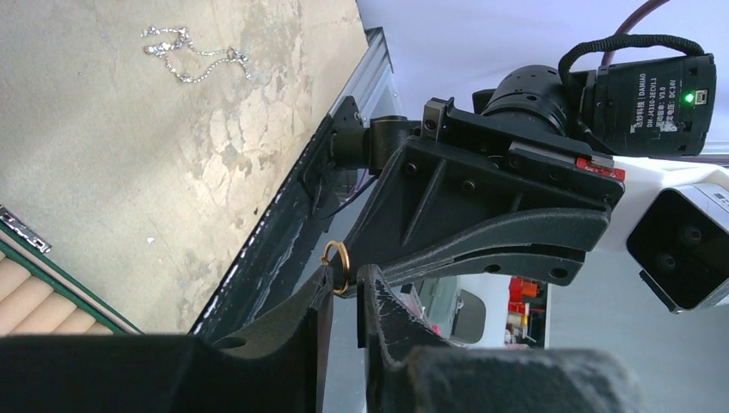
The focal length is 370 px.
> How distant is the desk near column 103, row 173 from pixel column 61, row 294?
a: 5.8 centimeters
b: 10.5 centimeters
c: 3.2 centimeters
b
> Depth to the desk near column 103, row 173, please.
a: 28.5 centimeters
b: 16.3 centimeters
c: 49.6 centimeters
a
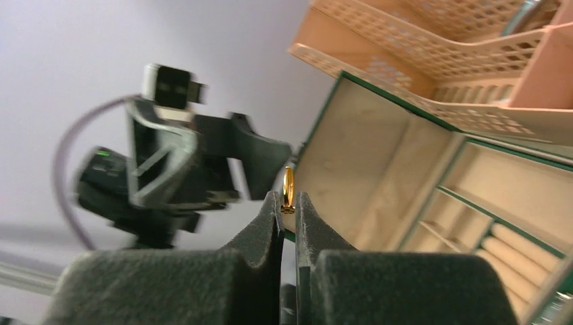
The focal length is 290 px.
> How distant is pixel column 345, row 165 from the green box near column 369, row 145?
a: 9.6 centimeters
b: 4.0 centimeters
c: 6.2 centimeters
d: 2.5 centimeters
b
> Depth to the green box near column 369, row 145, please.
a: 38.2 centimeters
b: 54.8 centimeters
a
